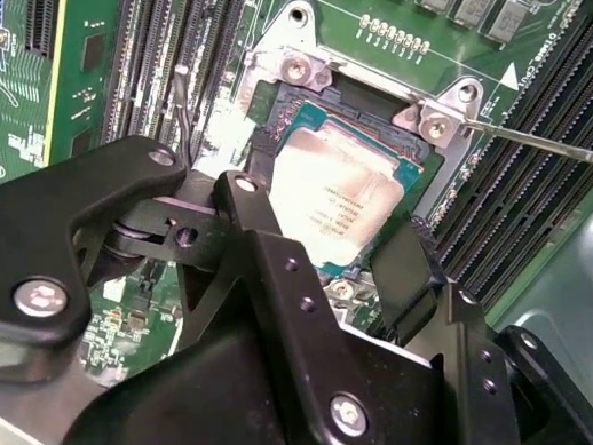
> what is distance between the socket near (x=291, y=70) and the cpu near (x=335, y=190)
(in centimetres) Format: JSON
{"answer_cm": 3.9}
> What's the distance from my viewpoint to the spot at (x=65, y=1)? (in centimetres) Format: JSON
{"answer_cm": 10.3}
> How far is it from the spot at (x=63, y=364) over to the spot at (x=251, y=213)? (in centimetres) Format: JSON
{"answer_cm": 5.0}
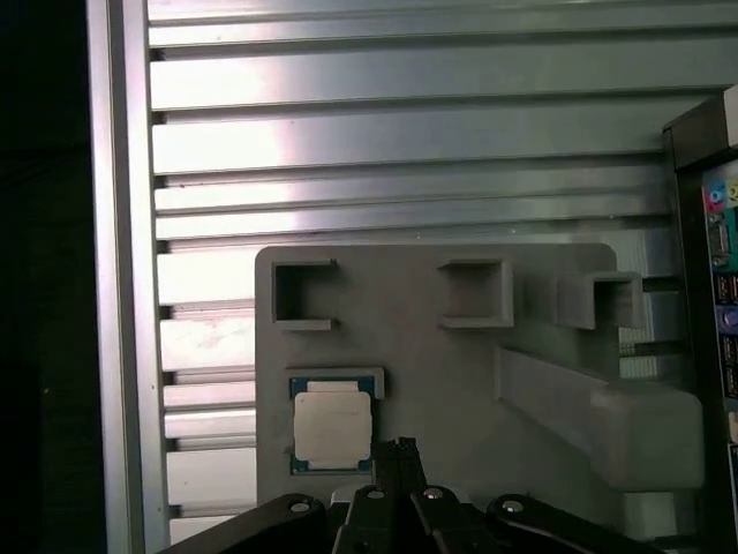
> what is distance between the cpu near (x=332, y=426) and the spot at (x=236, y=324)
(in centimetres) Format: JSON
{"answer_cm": 8.4}
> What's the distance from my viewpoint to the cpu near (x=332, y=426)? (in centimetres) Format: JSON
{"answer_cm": 25.4}
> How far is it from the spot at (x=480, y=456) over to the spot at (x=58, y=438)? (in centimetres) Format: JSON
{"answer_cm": 116.8}
